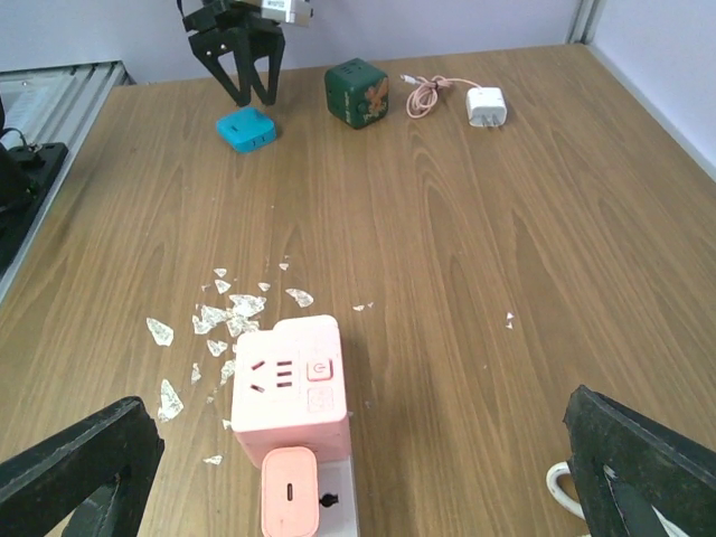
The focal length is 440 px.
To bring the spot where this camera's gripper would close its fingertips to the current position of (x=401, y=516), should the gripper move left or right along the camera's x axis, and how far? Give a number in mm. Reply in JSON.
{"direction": "right", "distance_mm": 25}

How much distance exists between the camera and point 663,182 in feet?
1.481

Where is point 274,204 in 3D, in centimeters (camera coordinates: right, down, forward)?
(-8.9, -6.9, 45.6)

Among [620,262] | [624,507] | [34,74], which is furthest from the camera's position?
[34,74]

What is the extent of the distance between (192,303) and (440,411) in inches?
8.89

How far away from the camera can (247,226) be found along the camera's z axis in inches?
17.22

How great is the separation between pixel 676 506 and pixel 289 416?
0.181 m

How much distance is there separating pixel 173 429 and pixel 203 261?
158 mm

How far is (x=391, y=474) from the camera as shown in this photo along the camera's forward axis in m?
0.286

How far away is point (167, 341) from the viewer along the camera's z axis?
35.7 cm

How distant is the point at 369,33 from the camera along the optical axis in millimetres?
659

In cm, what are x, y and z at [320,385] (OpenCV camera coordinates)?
(-2.1, 6.1, 23.1)

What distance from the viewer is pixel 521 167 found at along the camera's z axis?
476mm

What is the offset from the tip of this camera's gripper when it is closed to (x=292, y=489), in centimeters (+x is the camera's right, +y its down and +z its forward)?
(-3.4, 7.6, 12.0)

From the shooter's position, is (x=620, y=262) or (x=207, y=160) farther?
(x=207, y=160)

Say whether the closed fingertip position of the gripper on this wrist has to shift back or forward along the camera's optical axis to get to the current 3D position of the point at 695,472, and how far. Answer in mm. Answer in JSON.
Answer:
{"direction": "back", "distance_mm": 36}

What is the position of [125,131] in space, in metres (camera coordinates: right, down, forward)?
(-0.300, -0.178, 0.556)

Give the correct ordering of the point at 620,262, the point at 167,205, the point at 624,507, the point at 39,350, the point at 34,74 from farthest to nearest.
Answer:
the point at 34,74 > the point at 167,205 > the point at 620,262 > the point at 39,350 > the point at 624,507

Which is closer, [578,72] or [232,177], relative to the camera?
[232,177]

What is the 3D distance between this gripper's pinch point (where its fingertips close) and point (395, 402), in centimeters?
23.2

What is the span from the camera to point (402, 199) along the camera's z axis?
1.485 feet

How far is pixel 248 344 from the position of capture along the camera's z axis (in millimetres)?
248

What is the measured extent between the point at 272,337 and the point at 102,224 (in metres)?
0.306

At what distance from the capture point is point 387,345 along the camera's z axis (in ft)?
1.139

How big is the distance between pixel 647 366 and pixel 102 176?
572 millimetres

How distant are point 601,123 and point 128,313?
1.823 ft

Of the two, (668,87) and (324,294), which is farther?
(668,87)
